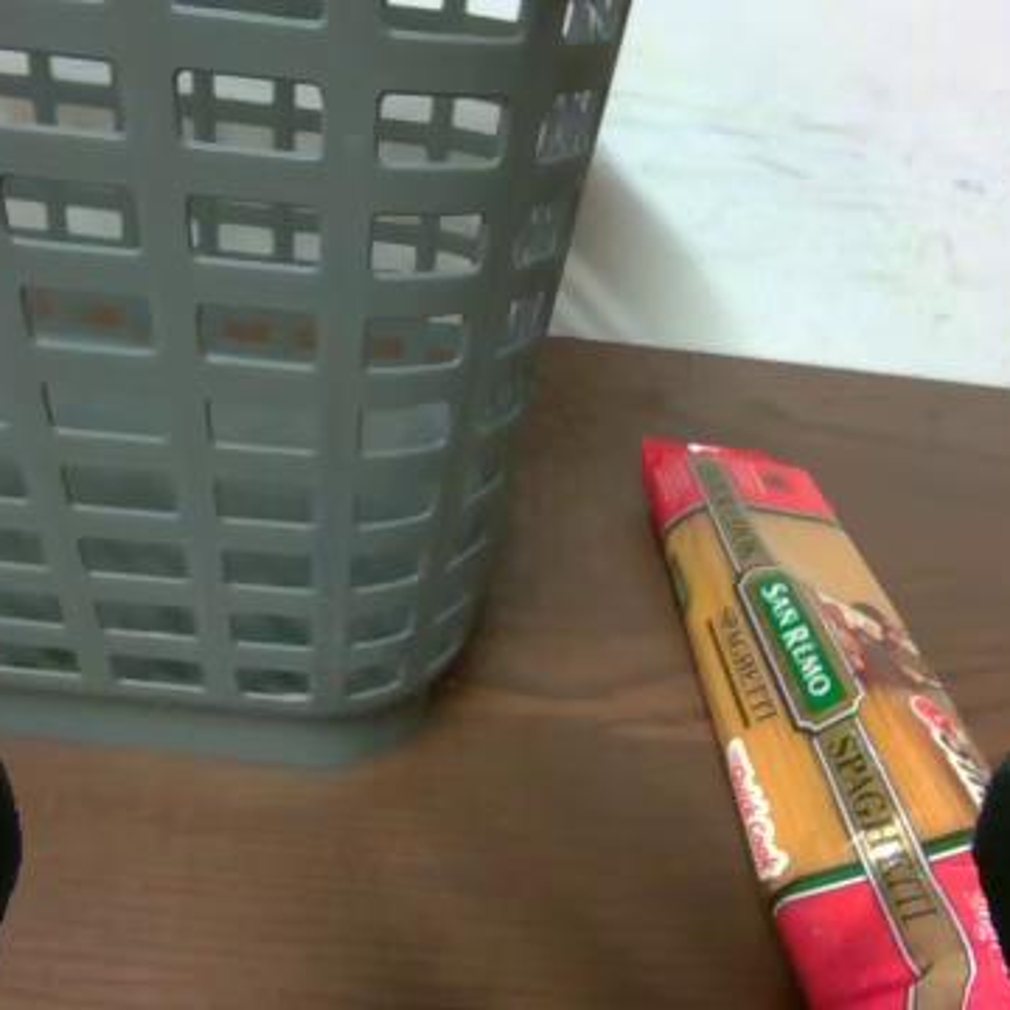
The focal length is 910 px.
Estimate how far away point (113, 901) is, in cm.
25.6
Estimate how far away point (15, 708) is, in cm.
28.4
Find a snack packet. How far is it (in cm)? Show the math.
Location: (854, 761)
Edge pixels: (725, 754), (943, 690)
Apparent span = sqrt((943 - 725)^2 + (754 - 690)^2) = 227 px
Actual span ≈ 7.7 cm
Depth = focal length * actual span / apparent span = 910 * 7.7 / 227 = 30.9 cm
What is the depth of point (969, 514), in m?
0.482
